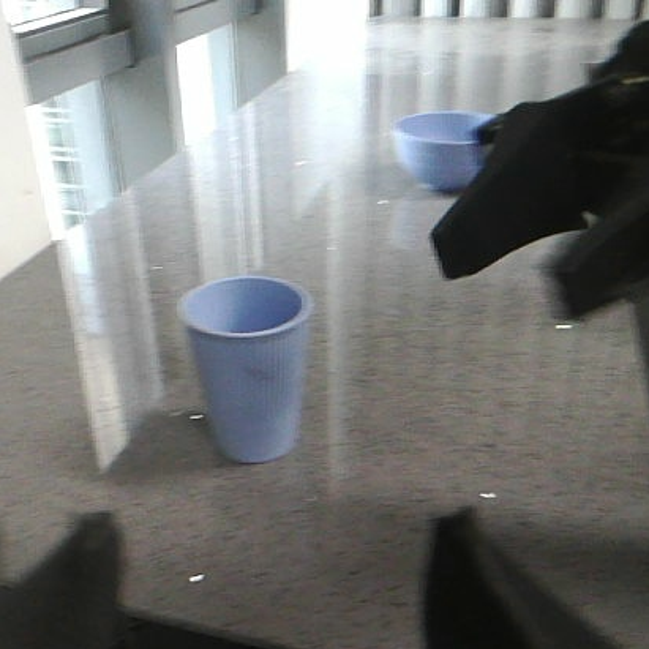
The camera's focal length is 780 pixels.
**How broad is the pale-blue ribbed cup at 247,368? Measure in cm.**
7.1 cm

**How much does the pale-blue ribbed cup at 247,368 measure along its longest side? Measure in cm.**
12.7 cm

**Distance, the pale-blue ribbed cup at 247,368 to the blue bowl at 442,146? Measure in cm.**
54.2 cm

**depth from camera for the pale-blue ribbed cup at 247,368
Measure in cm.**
48.4 cm

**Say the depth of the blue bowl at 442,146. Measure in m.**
0.916 m

